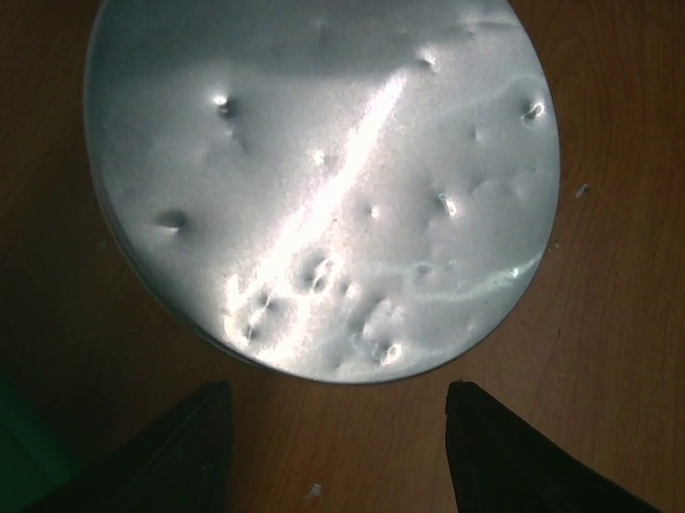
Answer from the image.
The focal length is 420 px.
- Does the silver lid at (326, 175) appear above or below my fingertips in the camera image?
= above
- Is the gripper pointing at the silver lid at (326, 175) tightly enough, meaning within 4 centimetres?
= no
